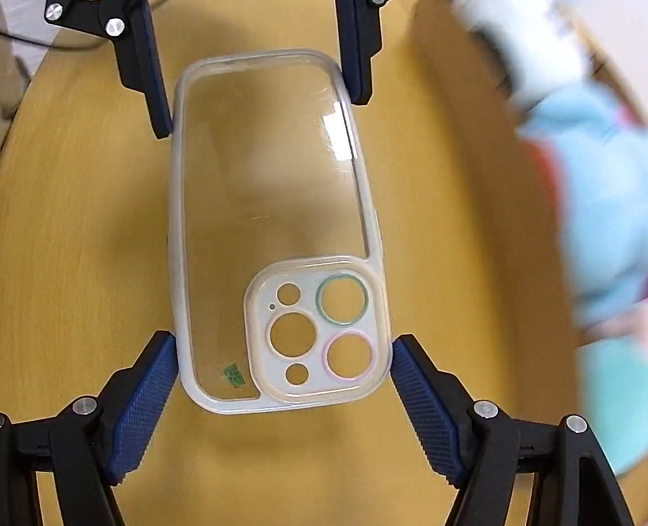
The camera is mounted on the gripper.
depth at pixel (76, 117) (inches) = 9.0
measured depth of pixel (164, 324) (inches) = 8.1
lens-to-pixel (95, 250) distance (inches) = 8.2
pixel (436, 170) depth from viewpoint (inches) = 9.9
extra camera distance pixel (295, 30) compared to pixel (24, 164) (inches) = 3.7
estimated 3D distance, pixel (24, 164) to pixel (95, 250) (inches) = 4.8
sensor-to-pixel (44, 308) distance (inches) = 7.3
